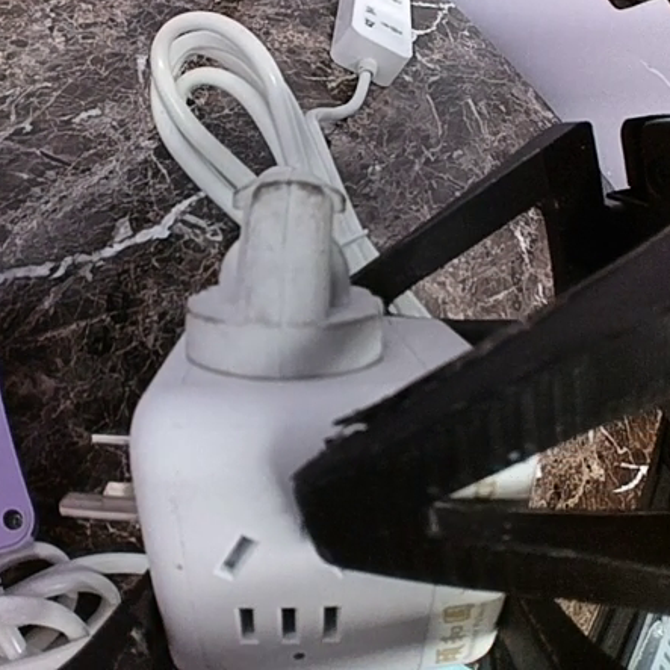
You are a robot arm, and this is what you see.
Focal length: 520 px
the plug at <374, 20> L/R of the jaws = right
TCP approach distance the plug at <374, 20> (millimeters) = 316
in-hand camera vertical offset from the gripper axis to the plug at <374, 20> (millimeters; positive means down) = -140
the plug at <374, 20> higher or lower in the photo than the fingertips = higher
